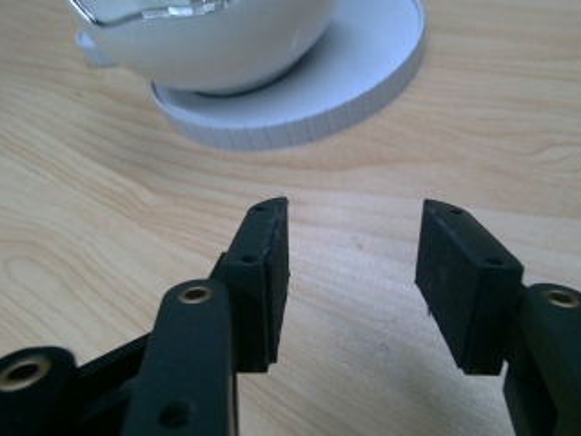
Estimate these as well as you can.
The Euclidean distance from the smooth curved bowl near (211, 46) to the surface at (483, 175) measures 126 mm.
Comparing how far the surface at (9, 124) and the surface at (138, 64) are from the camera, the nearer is the surface at (138, 64).
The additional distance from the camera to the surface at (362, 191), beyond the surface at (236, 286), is 95 mm.
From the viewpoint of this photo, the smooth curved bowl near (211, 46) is 166 mm away.
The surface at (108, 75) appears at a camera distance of 290 mm.
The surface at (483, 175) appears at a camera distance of 161 mm.
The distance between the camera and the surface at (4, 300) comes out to 186 mm.
